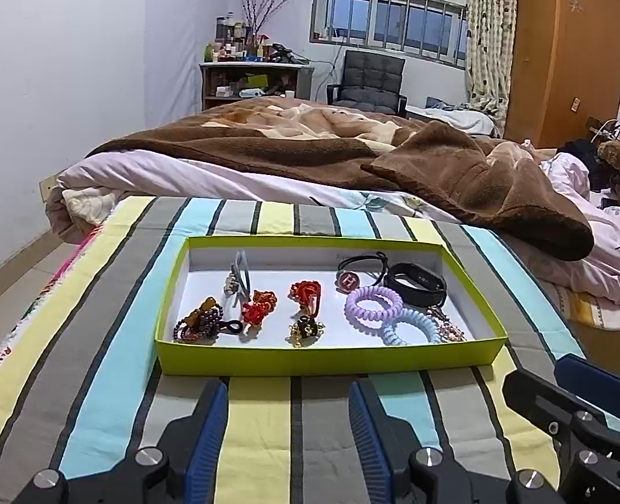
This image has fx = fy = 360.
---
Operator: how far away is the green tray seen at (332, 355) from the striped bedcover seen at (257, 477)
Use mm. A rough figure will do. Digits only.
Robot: 97
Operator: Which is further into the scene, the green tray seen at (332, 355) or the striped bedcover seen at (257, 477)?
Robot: green tray
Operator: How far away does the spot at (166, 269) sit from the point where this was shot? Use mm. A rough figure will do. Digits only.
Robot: 343
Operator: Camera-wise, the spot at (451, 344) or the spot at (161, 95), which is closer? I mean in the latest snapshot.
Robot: spot at (451, 344)
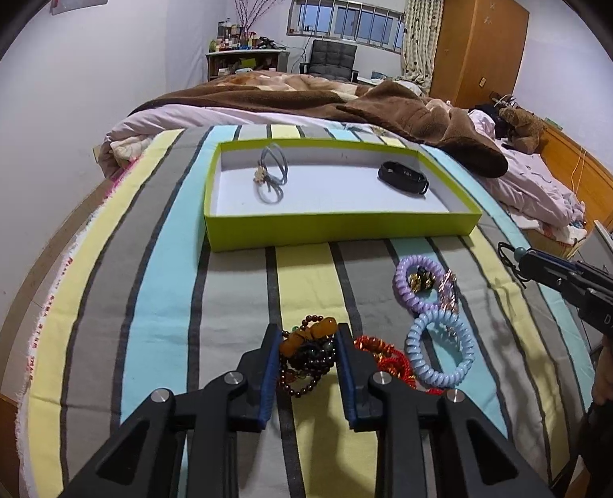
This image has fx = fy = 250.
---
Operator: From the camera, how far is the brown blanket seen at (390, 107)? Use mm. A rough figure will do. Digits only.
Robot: 662
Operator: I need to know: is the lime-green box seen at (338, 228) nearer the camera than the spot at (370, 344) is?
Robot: no
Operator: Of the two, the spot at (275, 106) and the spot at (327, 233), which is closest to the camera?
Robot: spot at (327, 233)
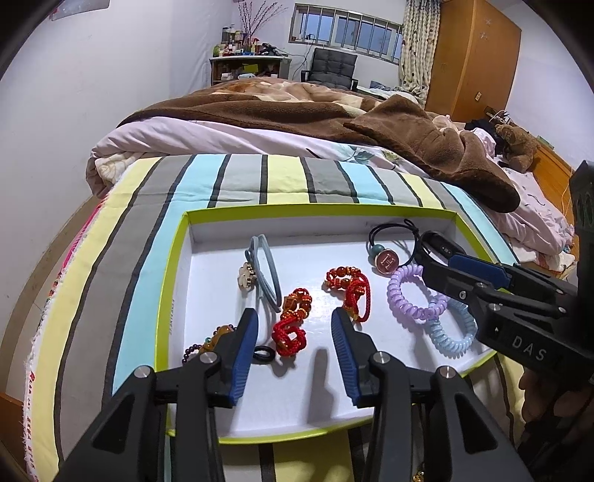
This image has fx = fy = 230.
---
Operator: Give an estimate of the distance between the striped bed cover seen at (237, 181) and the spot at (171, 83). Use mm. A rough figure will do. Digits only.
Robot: 1738
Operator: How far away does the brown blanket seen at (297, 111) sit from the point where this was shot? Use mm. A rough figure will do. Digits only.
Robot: 551
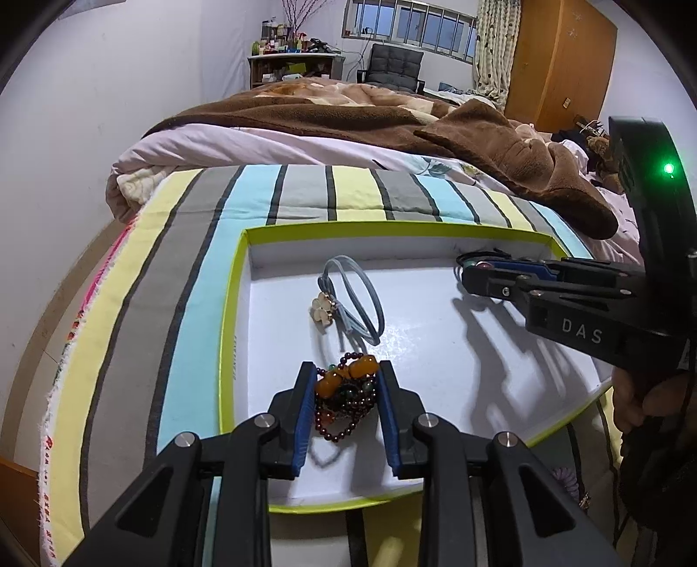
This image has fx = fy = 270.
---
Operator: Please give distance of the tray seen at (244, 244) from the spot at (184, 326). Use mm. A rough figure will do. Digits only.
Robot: 63
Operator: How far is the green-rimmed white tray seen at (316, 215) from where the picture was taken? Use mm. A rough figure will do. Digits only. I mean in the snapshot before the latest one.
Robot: 184
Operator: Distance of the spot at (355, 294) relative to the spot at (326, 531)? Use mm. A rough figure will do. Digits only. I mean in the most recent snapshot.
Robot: 128
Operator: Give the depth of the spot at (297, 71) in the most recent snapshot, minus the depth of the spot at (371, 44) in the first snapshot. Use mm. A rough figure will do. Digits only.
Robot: -769
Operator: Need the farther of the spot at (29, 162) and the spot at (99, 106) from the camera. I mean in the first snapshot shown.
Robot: spot at (99, 106)
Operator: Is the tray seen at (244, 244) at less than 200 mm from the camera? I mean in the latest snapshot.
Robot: yes
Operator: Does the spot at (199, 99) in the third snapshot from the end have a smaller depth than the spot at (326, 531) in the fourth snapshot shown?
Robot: no
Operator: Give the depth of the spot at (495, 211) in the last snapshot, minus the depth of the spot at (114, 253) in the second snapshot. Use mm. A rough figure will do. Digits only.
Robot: 105
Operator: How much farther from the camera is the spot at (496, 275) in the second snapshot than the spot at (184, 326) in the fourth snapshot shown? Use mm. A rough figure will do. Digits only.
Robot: 61
